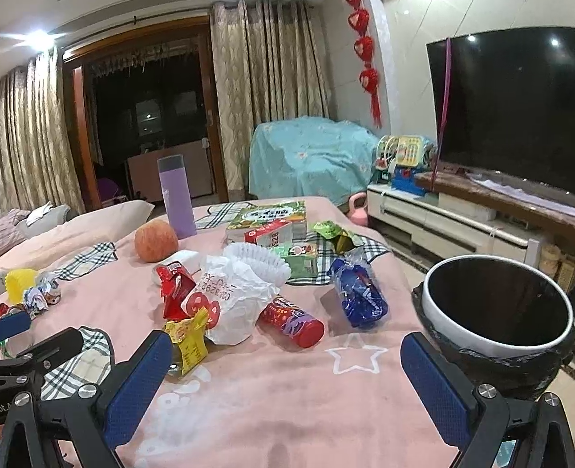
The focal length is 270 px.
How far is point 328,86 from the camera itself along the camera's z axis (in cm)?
253.4

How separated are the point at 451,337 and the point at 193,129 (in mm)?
3956

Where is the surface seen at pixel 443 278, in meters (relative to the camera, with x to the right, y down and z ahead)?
(0.206, 0.055, 0.318)

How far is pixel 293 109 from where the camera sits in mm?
2528

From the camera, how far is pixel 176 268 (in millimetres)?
327

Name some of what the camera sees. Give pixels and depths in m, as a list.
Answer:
- red can (293,322): 0.256 m

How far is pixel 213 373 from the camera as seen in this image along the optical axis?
0.228 metres

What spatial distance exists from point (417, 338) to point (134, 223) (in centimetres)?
199.0

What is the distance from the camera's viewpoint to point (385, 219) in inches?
64.59

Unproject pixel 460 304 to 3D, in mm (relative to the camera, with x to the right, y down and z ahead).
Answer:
(254, 98, 333)

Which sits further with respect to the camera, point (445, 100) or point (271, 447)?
point (445, 100)

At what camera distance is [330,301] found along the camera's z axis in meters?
0.323

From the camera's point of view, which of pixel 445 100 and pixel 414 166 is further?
pixel 414 166

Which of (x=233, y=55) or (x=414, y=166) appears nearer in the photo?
(x=414, y=166)

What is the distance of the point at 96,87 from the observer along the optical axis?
2.685 m

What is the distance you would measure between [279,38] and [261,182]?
1524 millimetres

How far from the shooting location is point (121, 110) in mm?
3036

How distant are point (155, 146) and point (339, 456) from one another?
4.036 m
